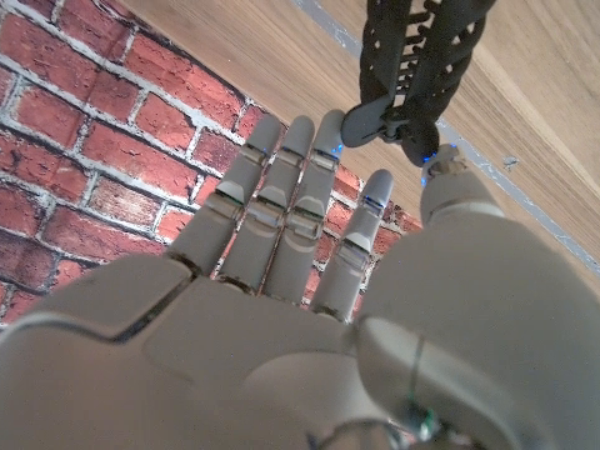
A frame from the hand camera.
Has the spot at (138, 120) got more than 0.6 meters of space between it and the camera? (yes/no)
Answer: no
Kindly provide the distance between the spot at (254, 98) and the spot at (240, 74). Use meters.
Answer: 0.056 meters
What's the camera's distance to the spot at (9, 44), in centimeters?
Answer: 39.6 centimeters
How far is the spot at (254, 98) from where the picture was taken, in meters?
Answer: 0.477 meters
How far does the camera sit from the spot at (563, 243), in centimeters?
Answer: 40.4 centimeters
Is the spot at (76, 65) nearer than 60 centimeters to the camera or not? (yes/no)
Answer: yes
